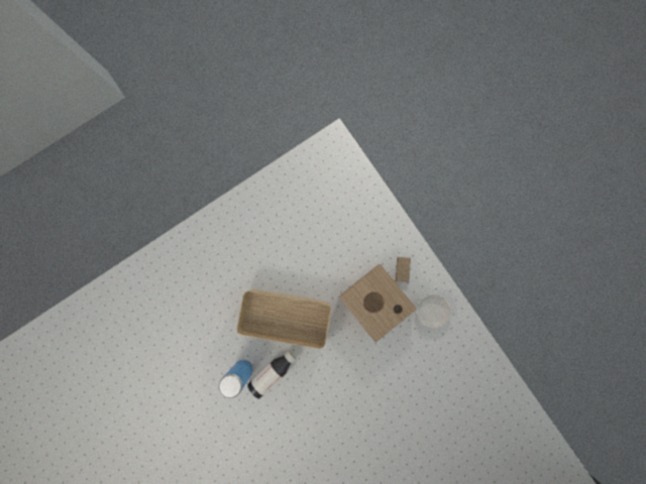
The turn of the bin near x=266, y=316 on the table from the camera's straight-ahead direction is 81 degrees.
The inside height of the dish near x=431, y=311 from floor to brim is 0.5 inches.
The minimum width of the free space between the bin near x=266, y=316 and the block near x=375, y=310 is 1.2 inches.
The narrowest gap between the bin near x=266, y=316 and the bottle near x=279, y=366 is 1.0 inches.
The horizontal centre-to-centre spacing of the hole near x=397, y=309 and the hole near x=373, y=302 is 2.5 inches.
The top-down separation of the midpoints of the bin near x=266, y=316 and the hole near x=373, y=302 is 8.9 inches.
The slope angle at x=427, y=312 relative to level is 0 degrees.
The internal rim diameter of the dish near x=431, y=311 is 3.3 inches.
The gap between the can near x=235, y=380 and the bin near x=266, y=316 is 2.8 inches.
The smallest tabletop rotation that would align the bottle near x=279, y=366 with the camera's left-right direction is 43 degrees.
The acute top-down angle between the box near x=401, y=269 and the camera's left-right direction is 85 degrees.
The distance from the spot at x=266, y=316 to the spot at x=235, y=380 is 7.4 inches.
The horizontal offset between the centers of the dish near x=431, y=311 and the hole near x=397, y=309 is 3.9 inches.
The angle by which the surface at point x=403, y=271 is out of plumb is 90 degrees.
